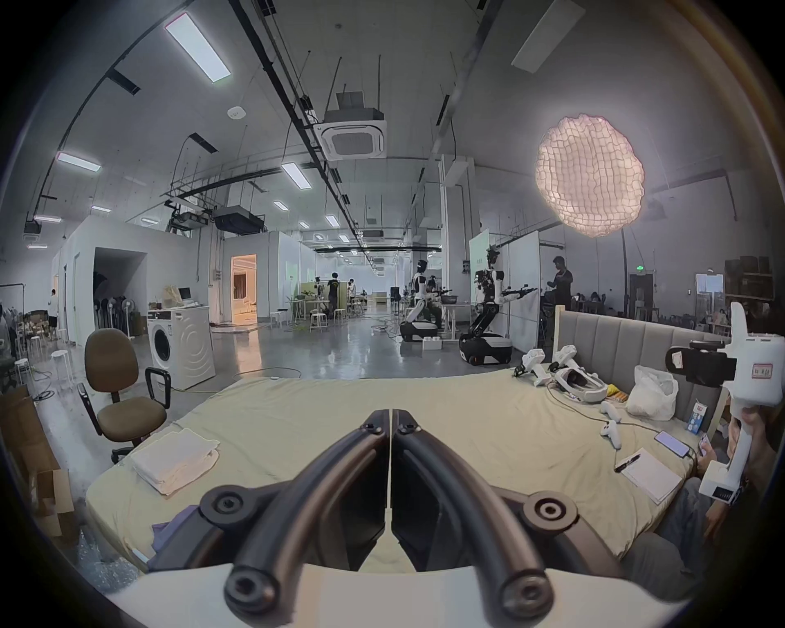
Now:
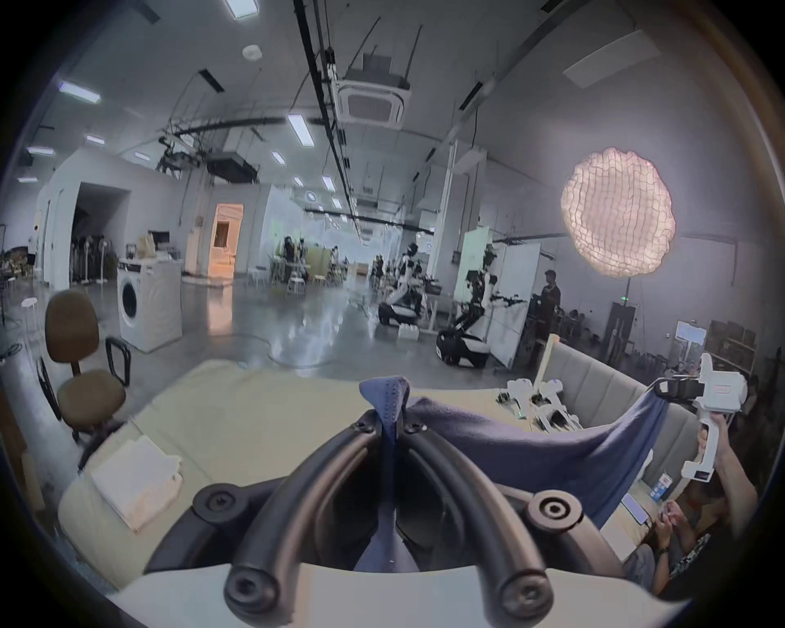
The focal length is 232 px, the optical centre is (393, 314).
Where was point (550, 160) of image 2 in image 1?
[533, 151]
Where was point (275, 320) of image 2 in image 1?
[303, 352]
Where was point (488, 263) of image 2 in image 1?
[493, 261]
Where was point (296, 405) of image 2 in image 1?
[326, 399]
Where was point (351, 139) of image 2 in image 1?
[345, 176]
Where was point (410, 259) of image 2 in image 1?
[421, 275]
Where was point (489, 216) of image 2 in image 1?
[492, 221]
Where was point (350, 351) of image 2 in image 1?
[378, 369]
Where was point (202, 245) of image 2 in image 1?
[223, 296]
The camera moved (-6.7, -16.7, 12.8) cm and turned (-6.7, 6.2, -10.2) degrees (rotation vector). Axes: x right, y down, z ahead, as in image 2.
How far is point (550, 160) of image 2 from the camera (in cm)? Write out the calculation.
Same point in image 1: (533, 151)
Lens distortion: too large to triangulate
Depth: about 446.4 cm
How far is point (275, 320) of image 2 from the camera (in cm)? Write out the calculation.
Same point in image 1: (303, 352)
Lens distortion: too large to triangulate
Depth: about 335.8 cm
